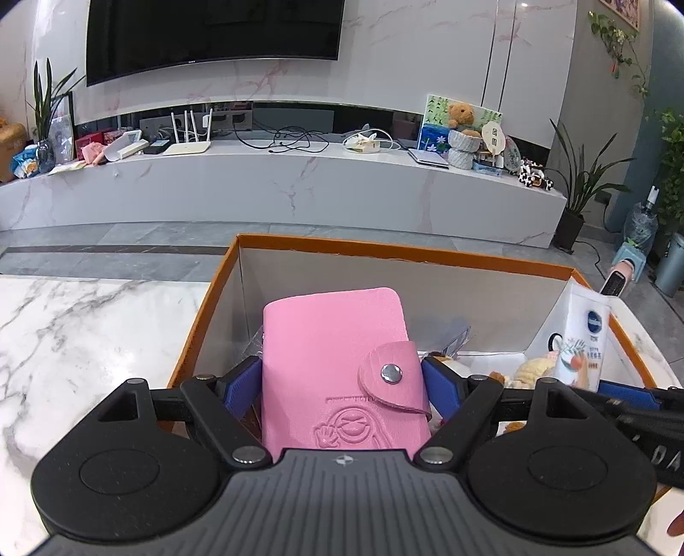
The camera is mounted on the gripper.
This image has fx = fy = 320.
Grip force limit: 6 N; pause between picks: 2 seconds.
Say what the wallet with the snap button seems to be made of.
It seems to be made of leather or imitation leather.

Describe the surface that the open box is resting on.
The box is on a white marble-patterned surface with grey veins.

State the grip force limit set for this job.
The grip force limit is 6 N.

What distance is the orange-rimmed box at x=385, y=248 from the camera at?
8.7 in

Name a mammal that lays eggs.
The platypus

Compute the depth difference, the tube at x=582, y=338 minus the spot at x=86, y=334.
-5.1 in

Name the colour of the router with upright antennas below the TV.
White

